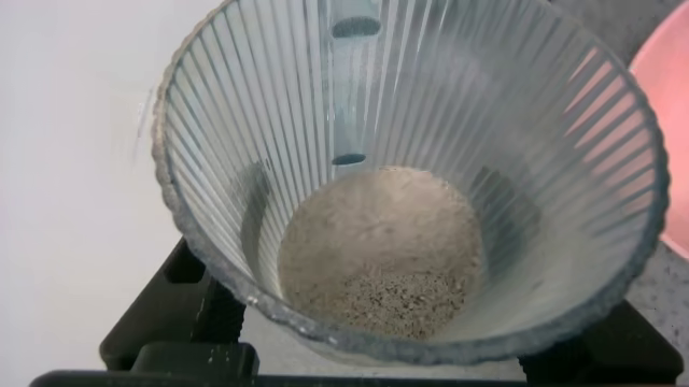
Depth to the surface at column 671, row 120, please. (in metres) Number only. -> 0.176
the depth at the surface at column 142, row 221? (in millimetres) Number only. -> 374
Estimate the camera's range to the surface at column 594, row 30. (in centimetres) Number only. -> 23.7
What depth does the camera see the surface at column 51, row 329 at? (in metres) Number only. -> 0.368
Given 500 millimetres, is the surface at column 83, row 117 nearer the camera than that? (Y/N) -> Y
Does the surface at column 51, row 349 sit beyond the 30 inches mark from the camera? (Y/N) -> N
